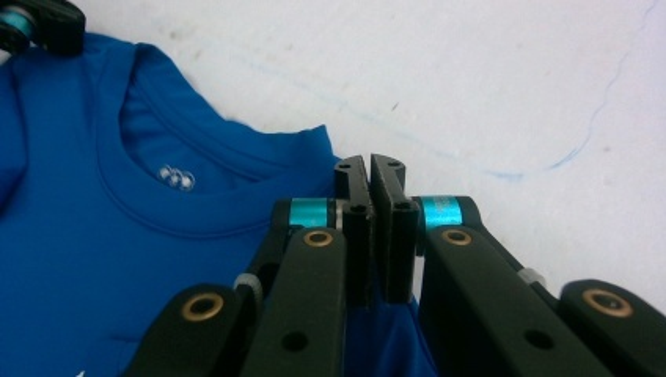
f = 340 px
Nearer to camera: pixel (29, 258), or pixel (245, 281)?
Answer:
Pixel (245, 281)
What's the depth of pixel (52, 93) in this frame?
Answer:
190 millimeters
From the camera, how far is pixel (553, 241)?
Answer:
119 millimeters
Camera-to-pixel (607, 68) range?
Answer:
157 millimeters
Answer this for the image: pixel (248, 208) closer to the camera than pixel (275, 354)? (Y/N)
Answer:
N
